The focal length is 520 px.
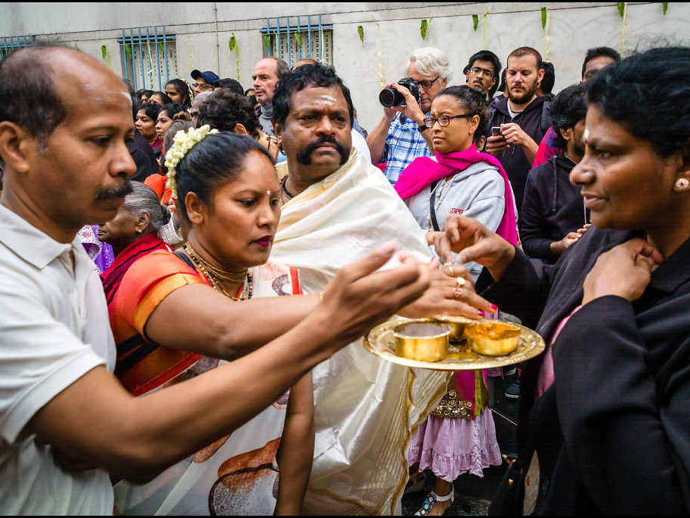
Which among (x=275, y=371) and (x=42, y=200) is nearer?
(x=275, y=371)

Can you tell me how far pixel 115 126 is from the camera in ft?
4.45

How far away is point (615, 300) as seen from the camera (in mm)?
1320

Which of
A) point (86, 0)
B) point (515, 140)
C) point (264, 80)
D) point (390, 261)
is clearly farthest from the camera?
point (86, 0)

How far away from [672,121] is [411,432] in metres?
1.72

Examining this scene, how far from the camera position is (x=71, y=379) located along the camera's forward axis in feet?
3.46

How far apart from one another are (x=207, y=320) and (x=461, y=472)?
2188 mm

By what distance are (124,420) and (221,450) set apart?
81 cm

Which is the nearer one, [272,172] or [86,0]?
[272,172]

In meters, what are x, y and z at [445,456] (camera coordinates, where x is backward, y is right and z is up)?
(-3.00, 0.58, -1.14)

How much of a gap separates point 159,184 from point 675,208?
12.9ft

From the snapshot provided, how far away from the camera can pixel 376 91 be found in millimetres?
9450

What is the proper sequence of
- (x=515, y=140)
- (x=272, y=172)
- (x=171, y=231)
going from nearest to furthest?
(x=272, y=172) < (x=171, y=231) < (x=515, y=140)

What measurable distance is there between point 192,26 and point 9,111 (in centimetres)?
1059

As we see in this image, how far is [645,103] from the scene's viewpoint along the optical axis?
1.32 meters

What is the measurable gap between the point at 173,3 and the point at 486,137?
860cm

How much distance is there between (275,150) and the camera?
3939 mm

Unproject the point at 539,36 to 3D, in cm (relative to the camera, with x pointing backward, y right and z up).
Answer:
(-816, 306, 350)

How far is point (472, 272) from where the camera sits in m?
3.16

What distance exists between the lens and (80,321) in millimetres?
1364

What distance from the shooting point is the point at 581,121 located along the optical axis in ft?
9.86

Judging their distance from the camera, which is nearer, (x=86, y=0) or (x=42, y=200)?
(x=42, y=200)

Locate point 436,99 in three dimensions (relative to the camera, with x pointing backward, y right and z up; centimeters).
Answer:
(-358, 63, 109)
